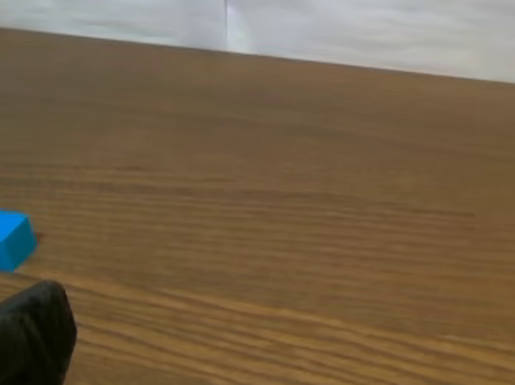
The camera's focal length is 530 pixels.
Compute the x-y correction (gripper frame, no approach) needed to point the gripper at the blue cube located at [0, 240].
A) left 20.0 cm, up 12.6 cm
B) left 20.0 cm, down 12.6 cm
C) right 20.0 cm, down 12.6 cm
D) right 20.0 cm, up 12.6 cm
B) left 20.0 cm, down 12.6 cm
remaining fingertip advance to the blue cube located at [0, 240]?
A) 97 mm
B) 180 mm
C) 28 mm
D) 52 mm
B) 180 mm
